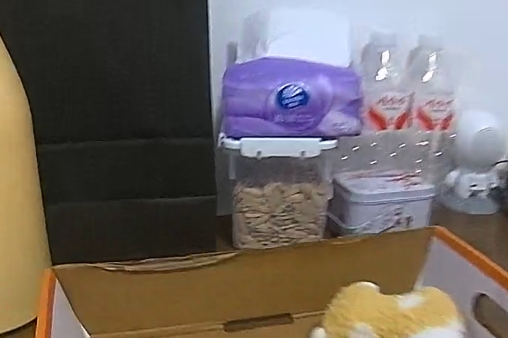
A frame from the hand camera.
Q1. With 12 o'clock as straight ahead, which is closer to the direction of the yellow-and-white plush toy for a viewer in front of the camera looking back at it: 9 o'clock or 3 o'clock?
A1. 9 o'clock

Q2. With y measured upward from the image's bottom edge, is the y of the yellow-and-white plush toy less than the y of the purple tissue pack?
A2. yes

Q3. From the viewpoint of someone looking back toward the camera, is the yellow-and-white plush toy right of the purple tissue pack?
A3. no

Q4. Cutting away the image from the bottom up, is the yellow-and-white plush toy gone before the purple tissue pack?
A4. yes

